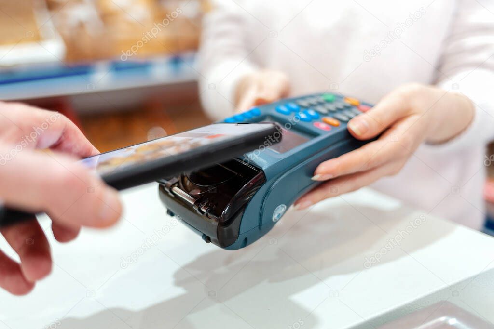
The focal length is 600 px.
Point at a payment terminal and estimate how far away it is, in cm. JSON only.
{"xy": [264, 170], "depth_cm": 35.4}
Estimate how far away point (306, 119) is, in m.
0.419
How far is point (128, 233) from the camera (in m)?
0.425
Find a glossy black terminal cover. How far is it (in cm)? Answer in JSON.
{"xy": [213, 198], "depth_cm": 35.4}
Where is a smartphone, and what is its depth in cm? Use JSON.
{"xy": [180, 153], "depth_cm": 29.1}
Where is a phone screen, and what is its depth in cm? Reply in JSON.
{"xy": [168, 147], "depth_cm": 30.5}
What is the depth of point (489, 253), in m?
0.388
